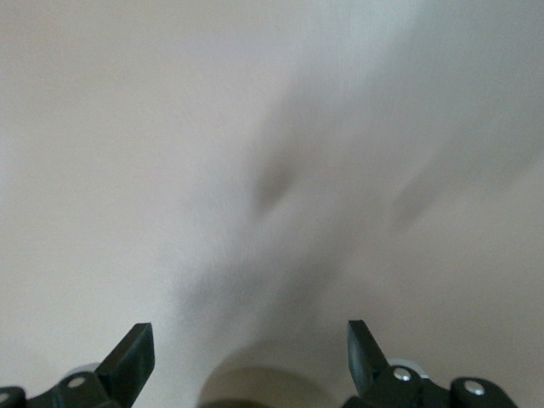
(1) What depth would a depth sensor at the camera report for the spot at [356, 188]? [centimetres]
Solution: 21.0 centimeters
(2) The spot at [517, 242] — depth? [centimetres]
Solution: 20.5 centimeters
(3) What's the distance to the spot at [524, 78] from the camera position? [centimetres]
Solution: 18.1 centimeters
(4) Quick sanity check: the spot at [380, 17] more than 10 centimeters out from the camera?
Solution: yes
